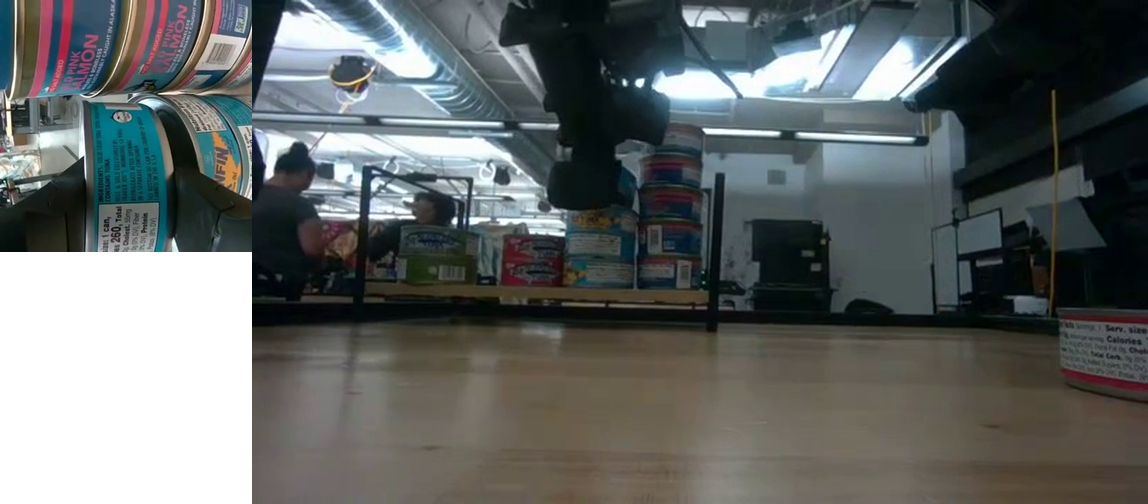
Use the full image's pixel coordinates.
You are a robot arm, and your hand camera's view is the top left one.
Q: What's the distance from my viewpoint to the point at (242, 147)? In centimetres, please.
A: 11.7 centimetres
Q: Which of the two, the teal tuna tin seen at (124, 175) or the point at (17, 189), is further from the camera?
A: the point at (17, 189)
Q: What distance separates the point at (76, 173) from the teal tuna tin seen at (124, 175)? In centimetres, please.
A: 1.8 centimetres
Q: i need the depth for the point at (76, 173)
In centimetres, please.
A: 8.2 centimetres
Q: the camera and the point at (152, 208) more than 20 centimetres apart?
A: no
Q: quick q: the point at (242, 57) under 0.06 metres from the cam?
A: no
